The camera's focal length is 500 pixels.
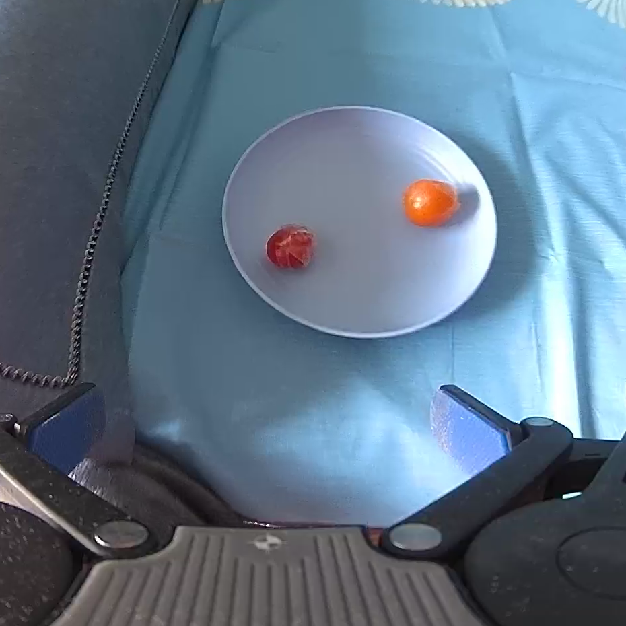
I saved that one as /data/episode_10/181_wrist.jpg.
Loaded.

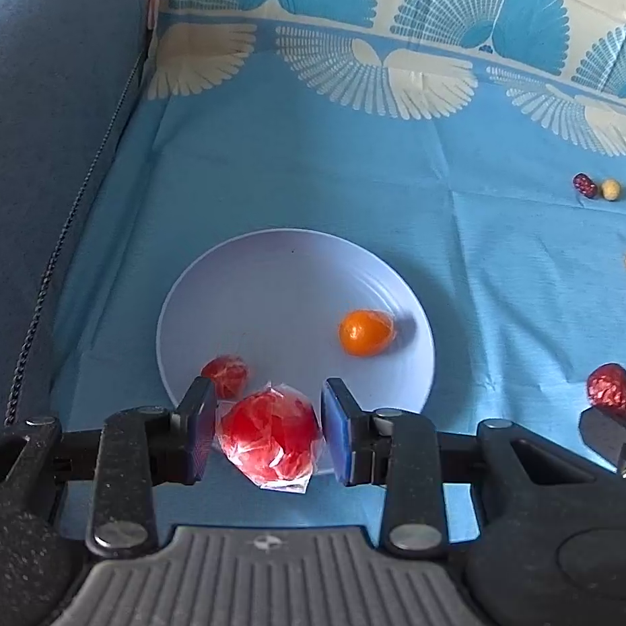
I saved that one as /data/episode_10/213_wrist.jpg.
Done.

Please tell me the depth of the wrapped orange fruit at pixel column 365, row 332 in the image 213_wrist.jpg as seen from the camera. Somewhere near 13.5 inches.
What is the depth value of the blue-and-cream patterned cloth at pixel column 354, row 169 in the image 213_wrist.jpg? Roughly 19.1 inches from the viewpoint.
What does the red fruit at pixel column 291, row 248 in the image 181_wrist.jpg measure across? Best guess: 1.3 inches.
